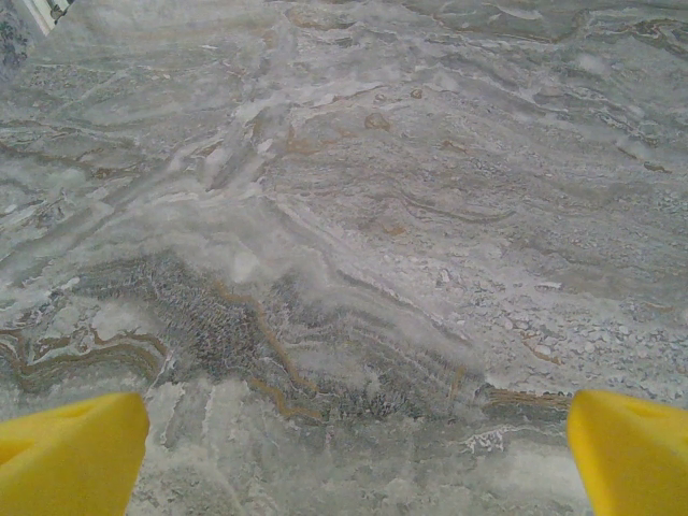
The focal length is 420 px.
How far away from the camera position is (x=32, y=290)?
0.574 ft

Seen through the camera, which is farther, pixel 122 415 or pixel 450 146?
pixel 450 146

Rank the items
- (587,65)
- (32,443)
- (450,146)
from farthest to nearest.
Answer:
(587,65) → (450,146) → (32,443)

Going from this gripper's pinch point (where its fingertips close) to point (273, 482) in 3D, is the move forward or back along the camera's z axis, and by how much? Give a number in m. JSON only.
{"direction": "forward", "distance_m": 0.038}

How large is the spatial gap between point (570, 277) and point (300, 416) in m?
0.118

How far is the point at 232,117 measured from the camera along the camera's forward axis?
0.775 feet

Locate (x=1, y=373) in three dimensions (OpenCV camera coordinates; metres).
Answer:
(-0.129, 0.043, 0.154)

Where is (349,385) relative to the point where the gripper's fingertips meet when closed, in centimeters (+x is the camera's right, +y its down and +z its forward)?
(-0.1, 0.9, 5.5)

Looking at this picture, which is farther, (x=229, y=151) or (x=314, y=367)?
(x=229, y=151)

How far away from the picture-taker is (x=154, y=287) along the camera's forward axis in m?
0.174

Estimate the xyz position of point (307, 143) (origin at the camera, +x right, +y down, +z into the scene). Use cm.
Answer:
(-2.2, -6.0, 22.1)

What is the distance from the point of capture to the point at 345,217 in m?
0.191

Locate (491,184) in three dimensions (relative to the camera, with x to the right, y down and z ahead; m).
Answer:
(0.068, -0.035, 0.200)

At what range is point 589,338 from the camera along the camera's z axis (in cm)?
15.4

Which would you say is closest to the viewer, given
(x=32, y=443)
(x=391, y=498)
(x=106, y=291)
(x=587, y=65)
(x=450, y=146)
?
(x=32, y=443)

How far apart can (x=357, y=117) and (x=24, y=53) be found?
0.936 feet

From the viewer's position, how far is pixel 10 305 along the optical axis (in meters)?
0.171

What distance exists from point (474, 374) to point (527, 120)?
0.484ft

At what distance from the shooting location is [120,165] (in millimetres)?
217

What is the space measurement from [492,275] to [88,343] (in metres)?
0.161

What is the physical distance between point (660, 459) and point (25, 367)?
0.632ft

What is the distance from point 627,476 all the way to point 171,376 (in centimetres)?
13.8

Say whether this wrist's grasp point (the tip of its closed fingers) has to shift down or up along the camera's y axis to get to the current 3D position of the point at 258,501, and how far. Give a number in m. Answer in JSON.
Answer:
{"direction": "down", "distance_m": 0.039}

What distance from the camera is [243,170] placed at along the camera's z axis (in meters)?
0.212

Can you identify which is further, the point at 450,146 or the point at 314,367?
the point at 450,146

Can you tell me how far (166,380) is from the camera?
15.1 centimetres

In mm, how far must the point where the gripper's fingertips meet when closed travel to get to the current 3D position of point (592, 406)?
49
